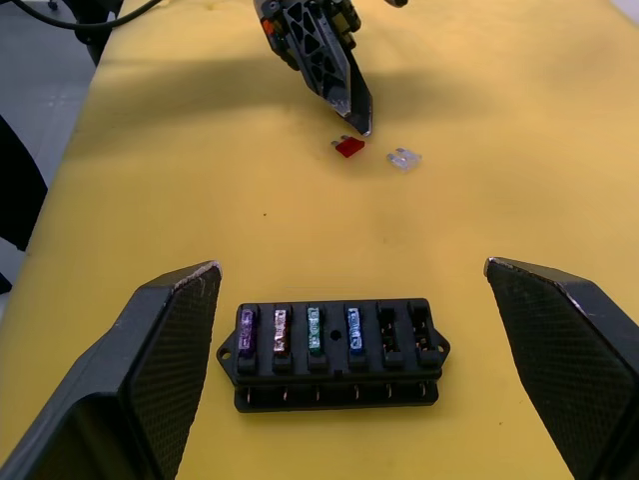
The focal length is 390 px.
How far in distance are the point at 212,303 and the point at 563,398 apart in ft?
0.259

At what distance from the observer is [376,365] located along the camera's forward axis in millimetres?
176

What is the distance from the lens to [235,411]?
18.6cm

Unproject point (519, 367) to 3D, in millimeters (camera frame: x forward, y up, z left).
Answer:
(90, -30, -48)

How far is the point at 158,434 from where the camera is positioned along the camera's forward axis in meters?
0.065

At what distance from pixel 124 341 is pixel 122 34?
1.371 ft

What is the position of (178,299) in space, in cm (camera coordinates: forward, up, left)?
(7.5, -1.2, 2.7)

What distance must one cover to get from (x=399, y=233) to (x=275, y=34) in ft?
0.533

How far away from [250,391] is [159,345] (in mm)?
126

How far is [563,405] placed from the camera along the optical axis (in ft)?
0.239

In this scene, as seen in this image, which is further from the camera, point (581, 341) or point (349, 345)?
point (349, 345)

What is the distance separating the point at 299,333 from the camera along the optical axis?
0.614 feet

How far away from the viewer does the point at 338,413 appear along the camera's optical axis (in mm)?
185

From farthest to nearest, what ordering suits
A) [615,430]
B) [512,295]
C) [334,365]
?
[334,365] > [512,295] > [615,430]

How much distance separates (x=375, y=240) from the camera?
0.776 ft

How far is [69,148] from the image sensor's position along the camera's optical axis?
11.83 inches

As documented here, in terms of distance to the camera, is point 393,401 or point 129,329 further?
point 393,401

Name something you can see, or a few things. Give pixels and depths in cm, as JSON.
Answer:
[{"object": "fuse box", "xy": [334, 352], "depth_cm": 18.0}]
